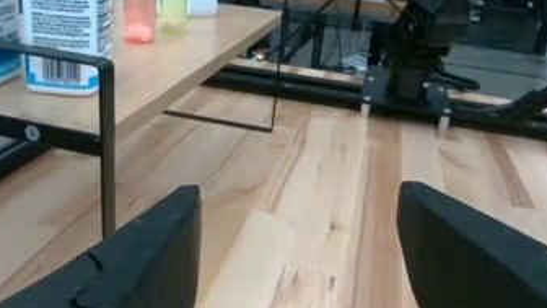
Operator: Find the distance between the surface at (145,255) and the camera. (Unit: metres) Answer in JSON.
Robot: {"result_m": 0.073}
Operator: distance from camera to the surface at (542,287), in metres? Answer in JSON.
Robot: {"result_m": 0.065}
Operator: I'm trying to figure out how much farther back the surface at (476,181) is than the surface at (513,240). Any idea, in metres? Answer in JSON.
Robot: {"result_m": 0.504}
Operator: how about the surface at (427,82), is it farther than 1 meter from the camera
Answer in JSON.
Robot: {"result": false}
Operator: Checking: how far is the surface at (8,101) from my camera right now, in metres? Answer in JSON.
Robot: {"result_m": 0.253}
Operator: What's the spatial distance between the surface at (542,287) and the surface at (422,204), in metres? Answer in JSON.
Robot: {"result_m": 0.031}
